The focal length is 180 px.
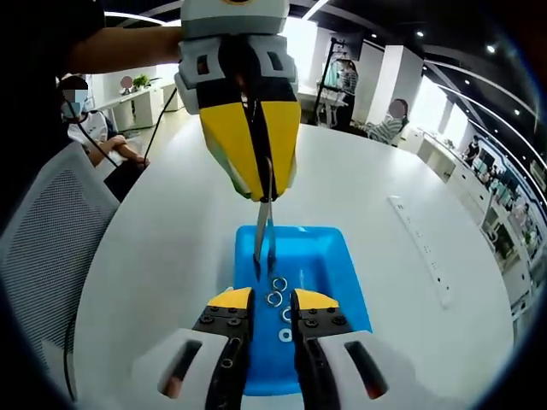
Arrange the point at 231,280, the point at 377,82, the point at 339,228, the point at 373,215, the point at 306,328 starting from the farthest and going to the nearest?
1. the point at 377,82
2. the point at 373,215
3. the point at 339,228
4. the point at 231,280
5. the point at 306,328

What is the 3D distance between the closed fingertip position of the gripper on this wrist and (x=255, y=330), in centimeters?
7.6

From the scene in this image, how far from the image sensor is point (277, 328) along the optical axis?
0.526 feet

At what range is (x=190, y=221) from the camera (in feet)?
0.821

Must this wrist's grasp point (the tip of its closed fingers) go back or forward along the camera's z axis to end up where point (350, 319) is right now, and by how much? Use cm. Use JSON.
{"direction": "forward", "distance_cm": 2.3}

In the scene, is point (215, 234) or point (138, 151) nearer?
point (215, 234)

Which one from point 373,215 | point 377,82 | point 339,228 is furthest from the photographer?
point 377,82

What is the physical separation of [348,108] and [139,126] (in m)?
3.541

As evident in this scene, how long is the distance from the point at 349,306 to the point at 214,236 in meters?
0.193

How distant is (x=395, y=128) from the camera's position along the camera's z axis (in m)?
1.483

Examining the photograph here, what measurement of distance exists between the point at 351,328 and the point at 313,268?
163 mm

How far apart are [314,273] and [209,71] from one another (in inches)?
9.09

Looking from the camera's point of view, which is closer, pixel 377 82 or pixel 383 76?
pixel 383 76

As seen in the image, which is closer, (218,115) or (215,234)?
(218,115)

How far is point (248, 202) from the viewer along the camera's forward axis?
0.979 feet

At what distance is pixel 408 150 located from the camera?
2369 millimetres

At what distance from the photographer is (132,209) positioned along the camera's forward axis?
0.243m

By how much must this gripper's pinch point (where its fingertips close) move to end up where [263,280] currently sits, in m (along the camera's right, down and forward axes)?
(-0.017, 0.023, 0.076)

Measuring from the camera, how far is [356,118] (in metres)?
3.636

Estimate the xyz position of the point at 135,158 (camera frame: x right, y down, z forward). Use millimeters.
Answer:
(-666, -242, 652)

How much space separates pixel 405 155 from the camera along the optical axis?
71.6cm

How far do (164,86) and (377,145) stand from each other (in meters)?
3.949

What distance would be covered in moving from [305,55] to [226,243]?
4185 mm

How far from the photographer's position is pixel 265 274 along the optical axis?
207 mm

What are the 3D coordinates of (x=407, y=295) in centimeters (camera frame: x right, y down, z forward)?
(20.3, 13.3, 19.7)

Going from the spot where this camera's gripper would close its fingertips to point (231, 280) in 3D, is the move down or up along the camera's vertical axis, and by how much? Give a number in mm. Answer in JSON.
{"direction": "down", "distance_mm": 23}

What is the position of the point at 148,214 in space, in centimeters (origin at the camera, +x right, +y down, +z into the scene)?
(-20.6, 1.0, 24.3)
